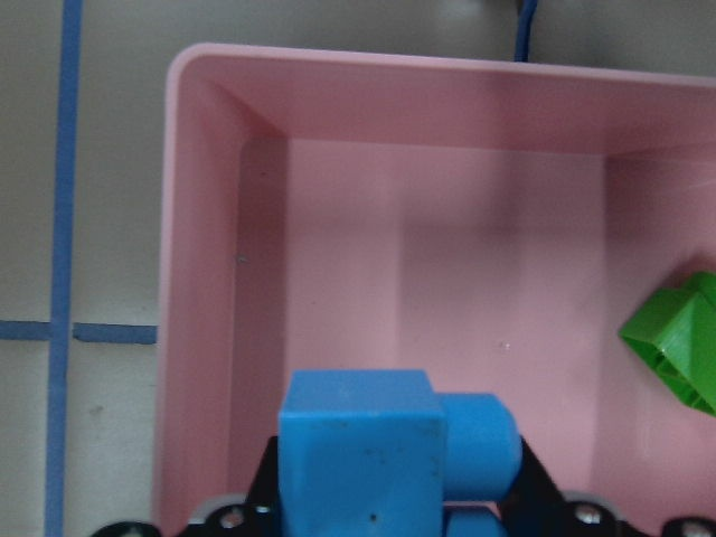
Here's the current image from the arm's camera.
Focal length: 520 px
Seen from the camera, point (13,110) lies at a depth of 28.5 cm.
Seen from the camera, point (572,205) lies at a depth of 31.0 cm.
Seen from the camera, point (571,269) lies at a depth of 31.1 cm.
